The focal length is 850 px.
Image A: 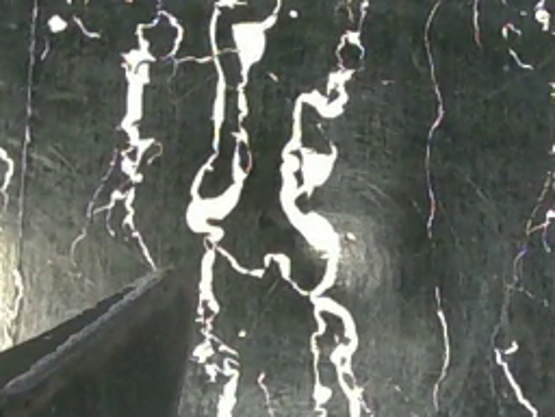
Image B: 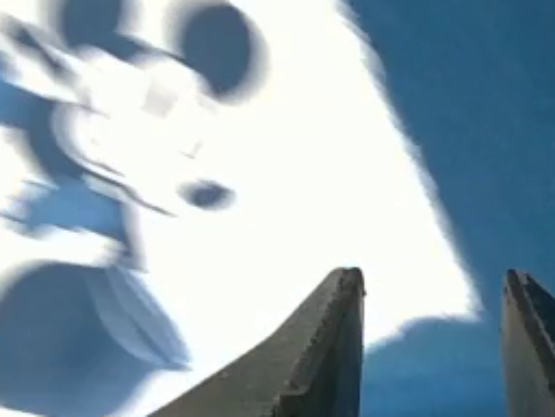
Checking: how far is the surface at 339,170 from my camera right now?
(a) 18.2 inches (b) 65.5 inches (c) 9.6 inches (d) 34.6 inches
c
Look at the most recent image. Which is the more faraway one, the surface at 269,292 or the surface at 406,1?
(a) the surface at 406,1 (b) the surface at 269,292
b
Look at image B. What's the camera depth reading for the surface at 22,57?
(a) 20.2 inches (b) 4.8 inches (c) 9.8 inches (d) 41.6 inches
c
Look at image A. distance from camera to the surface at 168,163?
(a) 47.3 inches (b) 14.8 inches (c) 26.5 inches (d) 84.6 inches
b
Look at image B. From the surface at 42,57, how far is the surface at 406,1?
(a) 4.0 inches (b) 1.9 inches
a
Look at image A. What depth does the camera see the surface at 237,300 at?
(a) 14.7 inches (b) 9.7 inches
a
